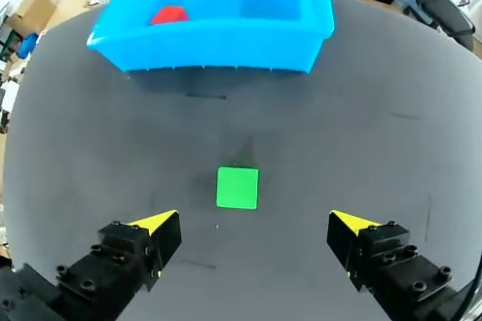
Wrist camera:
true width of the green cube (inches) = 1
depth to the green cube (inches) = 6
